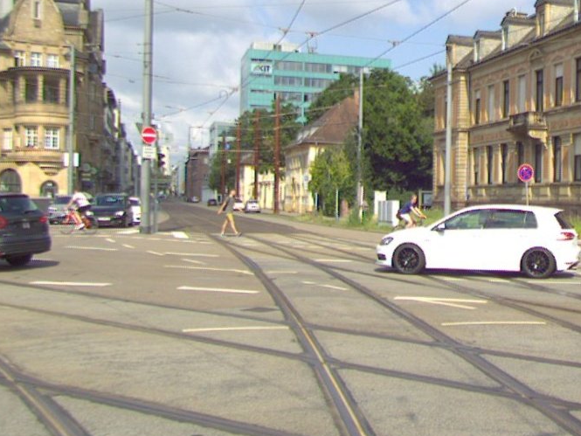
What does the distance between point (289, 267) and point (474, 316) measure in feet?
26.0

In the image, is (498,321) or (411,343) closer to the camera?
(411,343)

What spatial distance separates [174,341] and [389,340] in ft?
7.00

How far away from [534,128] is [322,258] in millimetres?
31662

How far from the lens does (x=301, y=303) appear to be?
39.6 ft

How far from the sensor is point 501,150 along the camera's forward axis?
186 ft

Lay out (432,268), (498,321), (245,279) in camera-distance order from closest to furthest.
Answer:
(498,321) < (245,279) < (432,268)

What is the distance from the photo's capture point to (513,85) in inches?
2141

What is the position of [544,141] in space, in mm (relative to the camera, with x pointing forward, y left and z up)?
(49413, -14952, 4296)

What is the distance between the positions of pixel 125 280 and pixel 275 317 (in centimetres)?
507

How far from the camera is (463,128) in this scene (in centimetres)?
6229

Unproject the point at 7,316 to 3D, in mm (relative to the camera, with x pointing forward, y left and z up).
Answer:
(10910, 3215, -1106)

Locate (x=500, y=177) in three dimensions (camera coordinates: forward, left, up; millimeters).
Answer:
(56745, -14093, 2592)

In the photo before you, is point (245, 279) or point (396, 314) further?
point (245, 279)

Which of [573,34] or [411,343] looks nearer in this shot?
[411,343]

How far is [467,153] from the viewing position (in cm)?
6233

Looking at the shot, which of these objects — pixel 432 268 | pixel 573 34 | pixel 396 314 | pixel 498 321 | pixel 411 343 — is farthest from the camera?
pixel 573 34

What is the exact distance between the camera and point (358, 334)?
9.41 meters

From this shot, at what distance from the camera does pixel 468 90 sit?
62.3 meters

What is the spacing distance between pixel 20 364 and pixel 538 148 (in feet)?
153

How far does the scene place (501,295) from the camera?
1307cm

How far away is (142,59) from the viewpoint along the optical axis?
33.8 metres

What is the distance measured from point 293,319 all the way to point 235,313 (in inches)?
32.8
